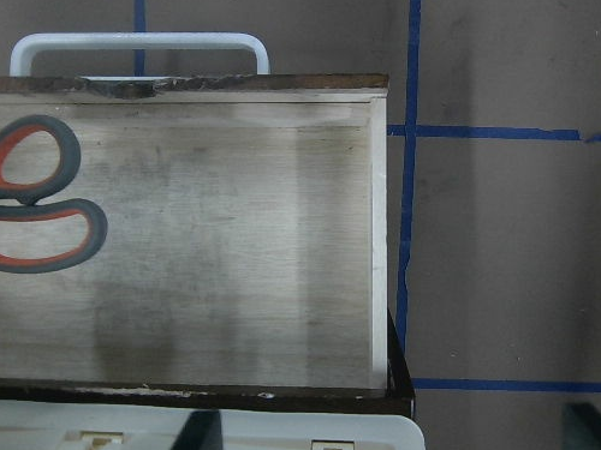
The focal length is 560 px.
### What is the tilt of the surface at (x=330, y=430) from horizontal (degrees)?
77°.

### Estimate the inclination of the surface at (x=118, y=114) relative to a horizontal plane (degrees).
67°.

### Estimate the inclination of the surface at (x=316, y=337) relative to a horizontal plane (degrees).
4°.

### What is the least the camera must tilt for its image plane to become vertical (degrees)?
81°.

